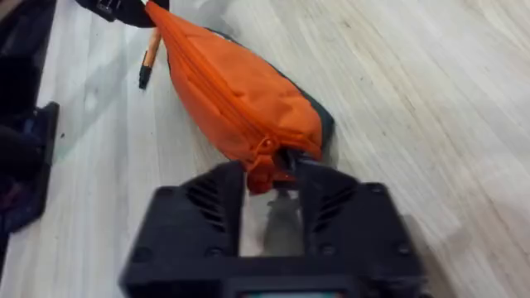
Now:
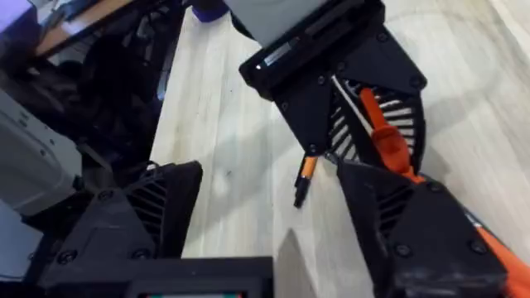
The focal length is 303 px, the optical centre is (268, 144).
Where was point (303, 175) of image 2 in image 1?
[145, 64]
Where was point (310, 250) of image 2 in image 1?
[151, 111]
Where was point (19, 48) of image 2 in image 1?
out of view
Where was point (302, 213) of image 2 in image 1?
[147, 92]
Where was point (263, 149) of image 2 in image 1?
[121, 63]
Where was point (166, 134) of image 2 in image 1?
[47, 86]
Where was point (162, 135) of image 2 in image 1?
[45, 88]
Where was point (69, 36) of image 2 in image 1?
out of view
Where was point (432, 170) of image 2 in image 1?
[225, 28]
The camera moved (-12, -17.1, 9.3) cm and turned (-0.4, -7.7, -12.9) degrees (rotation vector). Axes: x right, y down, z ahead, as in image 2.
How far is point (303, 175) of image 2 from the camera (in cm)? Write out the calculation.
Same point in image 1: (145, 64)
Lens distortion: small
Without the rotation = (145, 64) rotated by (0.4, 7.7, 12.9) degrees = (210, 45)
Disparity in y = 45 − 175 = -130 px
Pixels from centre = 45 − 144 = -99 px
Depth = (focal length × move down − pixels from centre × move ahead) / disparity = (303 × (-17.1) − (-99) × 9.3) / (-130) = (-5181.3 − (-920.7)) / (-130) = -4260.6 / (-130) = 32.8 cm
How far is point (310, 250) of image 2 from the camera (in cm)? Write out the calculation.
Same point in image 1: (151, 111)
Lens distortion: small
Without the rotation = (151, 111) rotated by (0.4, 7.7, 12.9) degrees = (205, 90)
Disparity in y = 90 − 250 = -160 px
Pixels from centre = 90 − 144 = -54 px
Depth = (focal length × move down − pixels from centre × move ahead) / disparity = (303 × (-17.1) − (-54) × 9.3) / (-160) = (-5181.3 − (-502.2)) / (-160) = -4679.1 / (-160) = 29.2 cm
